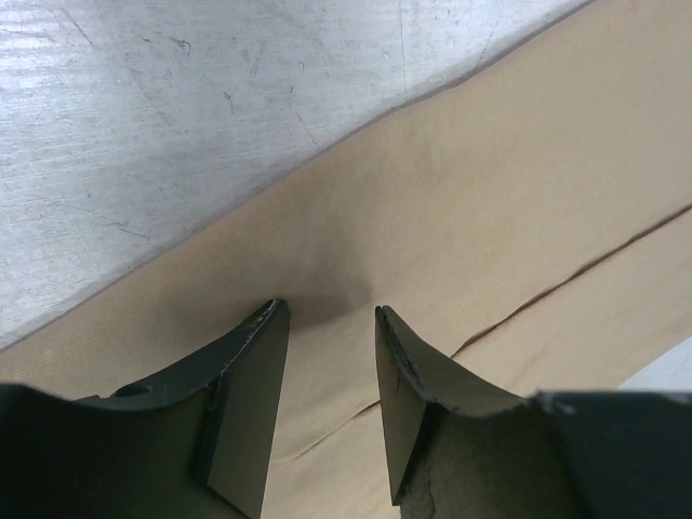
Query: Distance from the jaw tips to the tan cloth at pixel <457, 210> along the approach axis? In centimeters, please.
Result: 4 cm
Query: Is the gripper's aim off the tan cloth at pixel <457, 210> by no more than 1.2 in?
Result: no
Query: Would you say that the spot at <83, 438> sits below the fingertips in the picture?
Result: yes
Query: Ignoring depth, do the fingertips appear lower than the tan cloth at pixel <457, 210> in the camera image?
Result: yes
